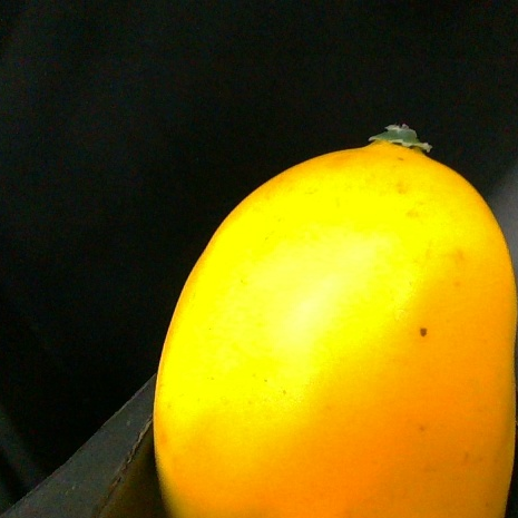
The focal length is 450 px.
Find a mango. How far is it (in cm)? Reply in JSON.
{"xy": [343, 357], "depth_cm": 5.9}
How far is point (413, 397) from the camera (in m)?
0.060
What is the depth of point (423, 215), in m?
0.064
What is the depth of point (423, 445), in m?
0.060
